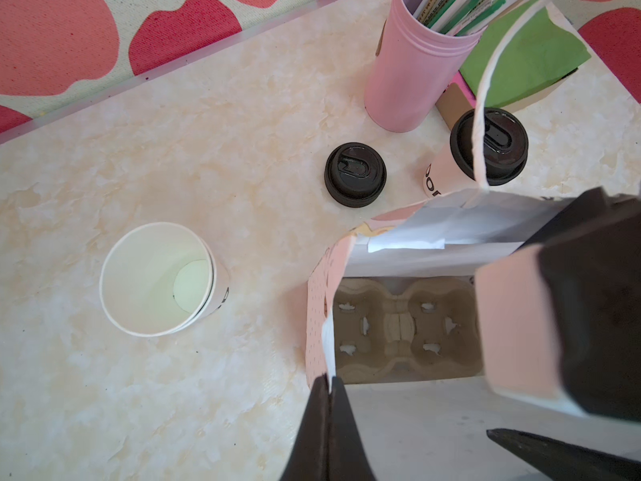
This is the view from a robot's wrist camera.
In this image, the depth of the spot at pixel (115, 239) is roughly 36 centimetres.
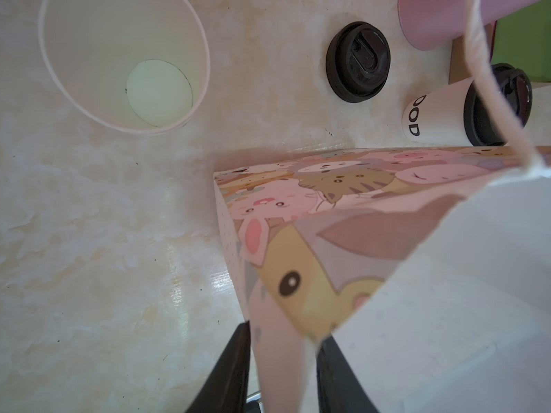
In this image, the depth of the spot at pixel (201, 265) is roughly 30 centimetres.
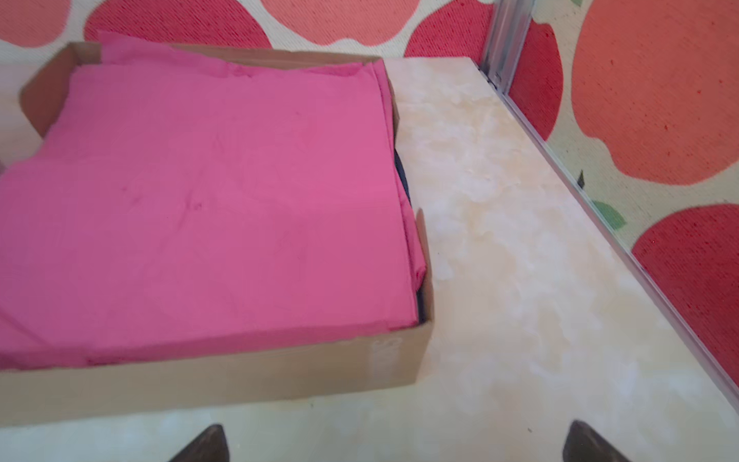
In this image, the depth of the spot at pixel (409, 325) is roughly 14 centimetres.
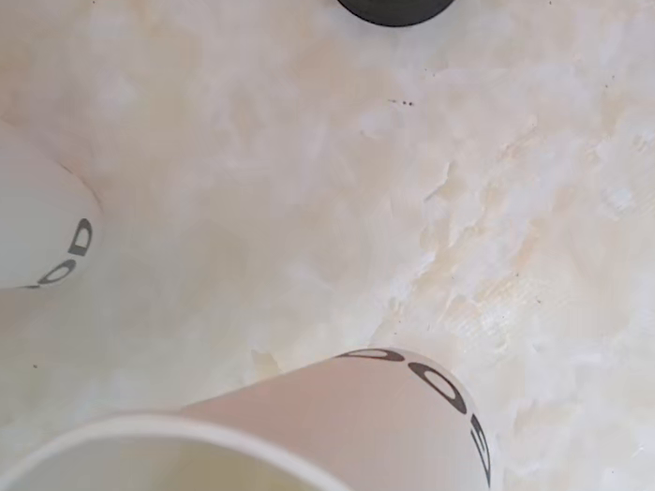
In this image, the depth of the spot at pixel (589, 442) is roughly 32 centimetres.
